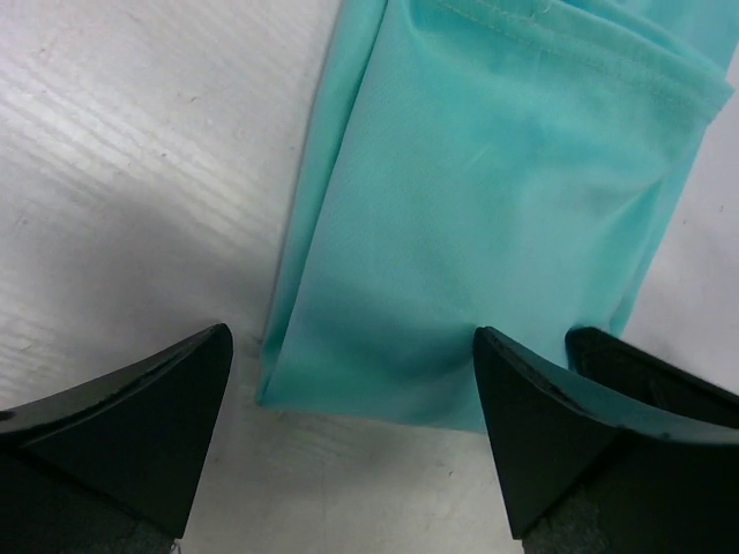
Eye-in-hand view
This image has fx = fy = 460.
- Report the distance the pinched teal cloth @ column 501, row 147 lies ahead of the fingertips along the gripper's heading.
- about 7.2 cm
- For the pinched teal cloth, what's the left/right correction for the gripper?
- right 5.6 cm
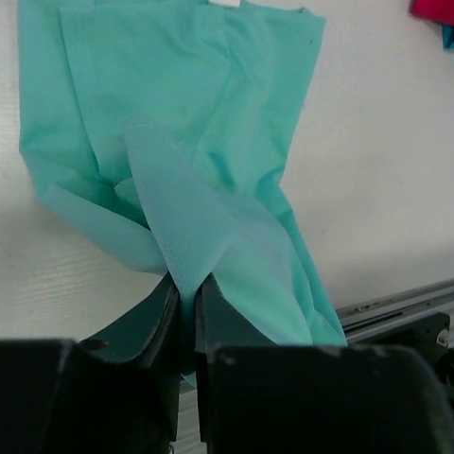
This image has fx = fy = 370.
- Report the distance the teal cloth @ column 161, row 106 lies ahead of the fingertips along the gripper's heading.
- about 17.9 cm
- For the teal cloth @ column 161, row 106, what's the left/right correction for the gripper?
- left 3.3 cm
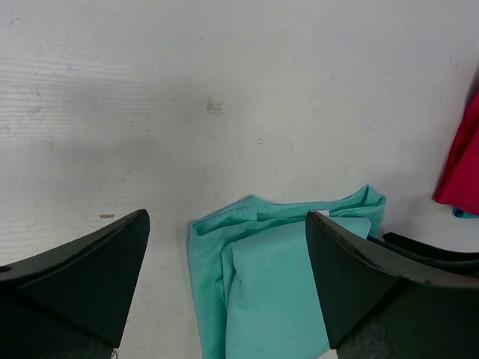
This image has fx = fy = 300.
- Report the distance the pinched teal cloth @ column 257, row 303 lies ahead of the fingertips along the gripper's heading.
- about 1.1 cm
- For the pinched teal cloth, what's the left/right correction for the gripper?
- right 2.4 cm
